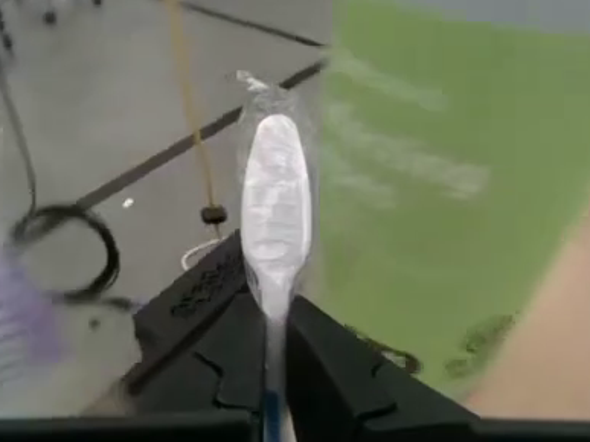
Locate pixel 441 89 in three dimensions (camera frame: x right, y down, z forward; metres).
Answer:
(0.040, -0.037, 0.145)

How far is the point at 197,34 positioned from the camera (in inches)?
105.34

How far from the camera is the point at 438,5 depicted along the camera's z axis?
132 mm

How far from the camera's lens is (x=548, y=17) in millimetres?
127

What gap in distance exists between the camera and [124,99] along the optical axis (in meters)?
2.130

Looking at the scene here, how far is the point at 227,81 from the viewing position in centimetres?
227.6

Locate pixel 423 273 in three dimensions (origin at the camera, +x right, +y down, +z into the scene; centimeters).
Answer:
(4.6, 2.0, 19.1)

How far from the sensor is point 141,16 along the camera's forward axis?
2.858 m

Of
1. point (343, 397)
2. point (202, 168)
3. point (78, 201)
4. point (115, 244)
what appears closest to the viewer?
point (343, 397)

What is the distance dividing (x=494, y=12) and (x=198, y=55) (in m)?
2.539

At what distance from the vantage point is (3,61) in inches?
94.32

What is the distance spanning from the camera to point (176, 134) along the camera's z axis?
193.0 cm

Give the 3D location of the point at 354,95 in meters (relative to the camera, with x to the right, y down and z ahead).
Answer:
(0.018, -0.041, 0.164)

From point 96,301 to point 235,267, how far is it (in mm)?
1132

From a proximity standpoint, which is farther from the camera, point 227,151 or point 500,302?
point 227,151

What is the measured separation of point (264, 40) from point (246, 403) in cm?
274.5

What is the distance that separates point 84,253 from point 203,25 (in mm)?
1824

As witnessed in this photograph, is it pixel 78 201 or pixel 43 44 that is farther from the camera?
pixel 43 44

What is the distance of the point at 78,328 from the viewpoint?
1211 millimetres

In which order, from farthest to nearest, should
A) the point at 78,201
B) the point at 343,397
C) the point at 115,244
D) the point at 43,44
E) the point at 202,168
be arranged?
the point at 43,44
the point at 202,168
the point at 78,201
the point at 115,244
the point at 343,397

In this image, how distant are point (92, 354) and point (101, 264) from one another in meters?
0.310

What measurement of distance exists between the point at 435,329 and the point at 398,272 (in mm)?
34
